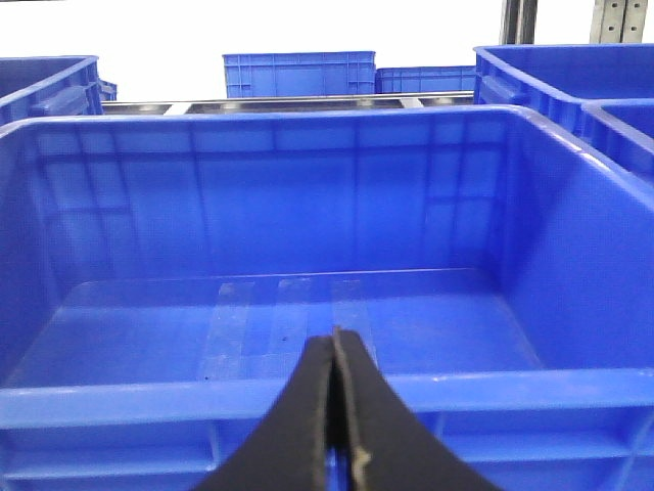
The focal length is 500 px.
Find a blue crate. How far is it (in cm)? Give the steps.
Location: (271, 74)
Opposite edges: (226, 76), (374, 72)
Size in pixels = √((374 - 226)² + (76 - 72)²) = 148 px
Actual size ≈ 32.1 cm
Depth = focal length · actual size / size in pixels = 500 · 32.1 / 148 = 108.4 cm
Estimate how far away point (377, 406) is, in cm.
8.2
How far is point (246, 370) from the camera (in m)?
0.36
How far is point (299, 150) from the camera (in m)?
0.41
